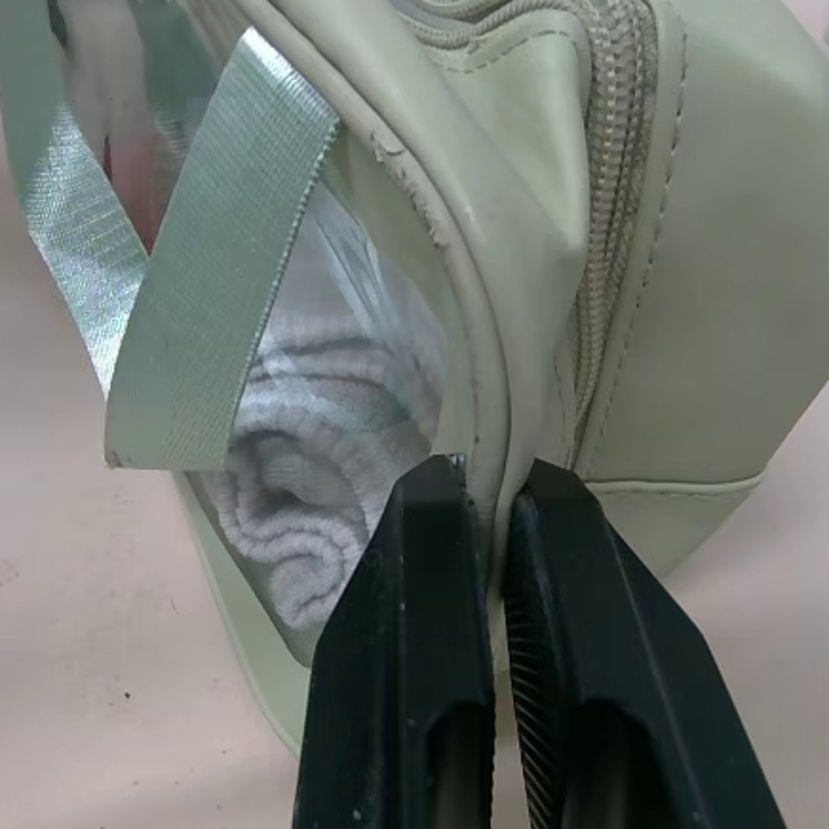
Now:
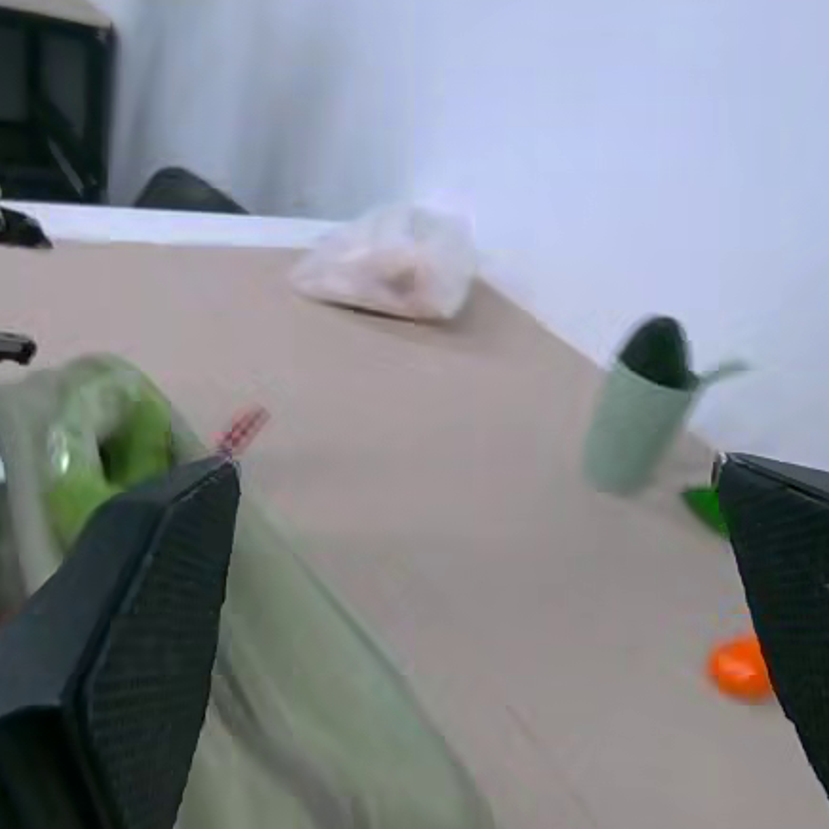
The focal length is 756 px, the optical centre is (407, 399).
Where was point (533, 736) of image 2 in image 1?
hidden
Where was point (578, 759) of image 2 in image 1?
out of view
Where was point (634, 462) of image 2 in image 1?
out of view
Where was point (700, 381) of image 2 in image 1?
out of view
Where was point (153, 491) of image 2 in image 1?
on the gripper
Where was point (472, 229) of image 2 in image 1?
out of view
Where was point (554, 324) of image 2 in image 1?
out of view
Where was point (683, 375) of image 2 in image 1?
out of view
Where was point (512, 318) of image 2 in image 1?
out of view
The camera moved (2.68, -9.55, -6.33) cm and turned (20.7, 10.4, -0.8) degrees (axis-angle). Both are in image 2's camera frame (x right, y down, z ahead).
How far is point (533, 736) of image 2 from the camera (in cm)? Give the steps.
In image 1: hidden, so can't triangulate
Depth ≈ 37.4 cm
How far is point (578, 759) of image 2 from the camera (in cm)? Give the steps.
In image 1: out of view, so can't triangulate
Depth ≈ 36.8 cm
